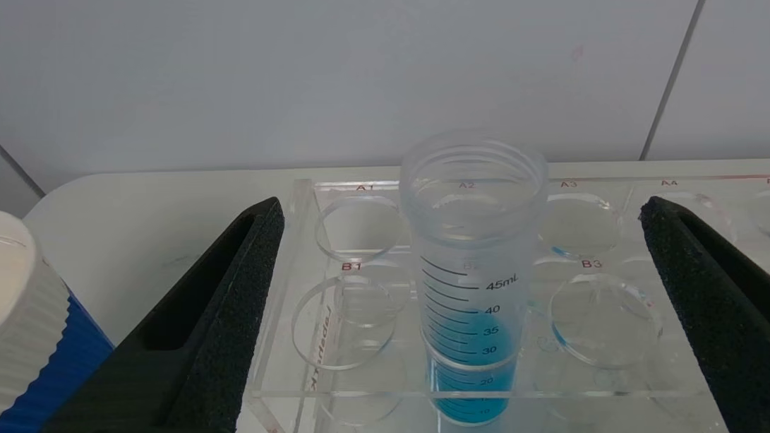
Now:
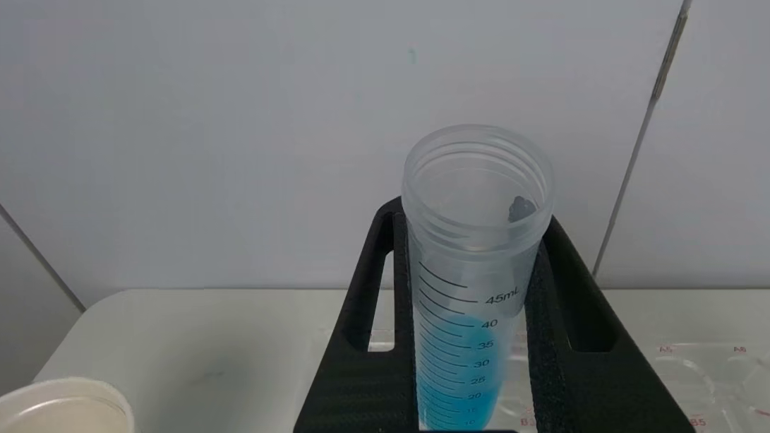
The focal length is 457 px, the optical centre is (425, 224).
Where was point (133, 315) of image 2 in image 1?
[93, 201]
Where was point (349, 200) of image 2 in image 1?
[339, 36]
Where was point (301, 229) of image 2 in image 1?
[283, 83]
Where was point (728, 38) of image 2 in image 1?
out of view
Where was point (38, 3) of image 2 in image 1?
out of view
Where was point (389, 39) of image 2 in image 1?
out of view
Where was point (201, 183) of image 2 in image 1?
[150, 15]
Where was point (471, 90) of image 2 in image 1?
out of view
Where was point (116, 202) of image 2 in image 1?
[50, 48]
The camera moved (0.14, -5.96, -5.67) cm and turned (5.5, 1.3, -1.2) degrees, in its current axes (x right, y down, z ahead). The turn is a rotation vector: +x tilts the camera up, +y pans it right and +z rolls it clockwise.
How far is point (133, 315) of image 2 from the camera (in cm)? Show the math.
Same point in image 1: (93, 201)
Lens distortion: small
Without the rotation = (93, 201) rotated by (-5.5, -1.3, 1.2) degrees = (77, 238)
Disparity in y = 238 - 315 = -77 px
Pixels from centre = 238 - 224 = 14 px
Depth = (focal length · move down - pixels from centre · move ahead) / disparity = (457 · (-5.96) - 14 · (-5.67)) / (-77) = (-2723.72 - (-79.38)) / (-77) = -2644.34 / (-77) = 34.3 cm
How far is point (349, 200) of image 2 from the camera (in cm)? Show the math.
Same point in image 1: (339, 36)
Lens distortion: small
Without the rotation = (339, 36) rotated by (-5.5, -1.3, 1.2) degrees = (335, 83)
Disparity in y = 83 - 200 = -117 px
Pixels from centre = 83 - 224 = -141 px
Depth = (focal length · move down - pixels from centre · move ahead) / disparity = (457 · (-5.96) - (-141) · (-5.67)) / (-117) = (-2723.72 - 799.47) / (-117) = -3523.19 / (-117) = 30.1 cm
